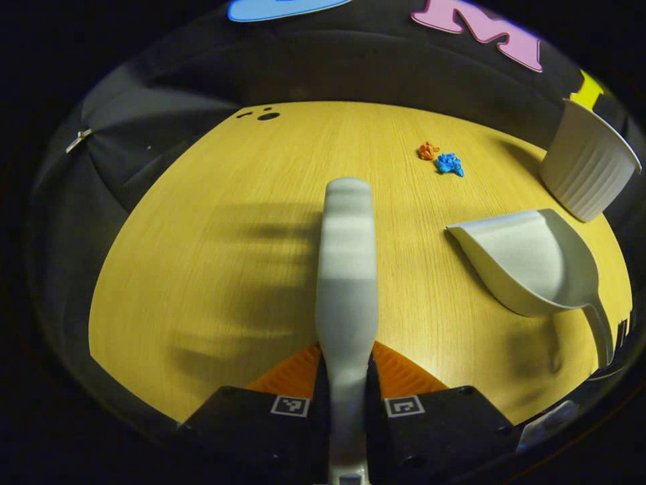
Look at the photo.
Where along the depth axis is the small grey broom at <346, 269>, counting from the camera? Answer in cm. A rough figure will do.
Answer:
12 centimetres
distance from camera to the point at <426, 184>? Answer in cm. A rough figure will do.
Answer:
25 centimetres
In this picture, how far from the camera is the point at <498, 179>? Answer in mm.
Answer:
260 millimetres
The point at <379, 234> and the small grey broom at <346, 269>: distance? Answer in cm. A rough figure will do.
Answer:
10 centimetres
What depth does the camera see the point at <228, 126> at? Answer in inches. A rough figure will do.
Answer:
16 inches
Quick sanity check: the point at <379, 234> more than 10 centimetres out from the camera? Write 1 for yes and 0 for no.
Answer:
1
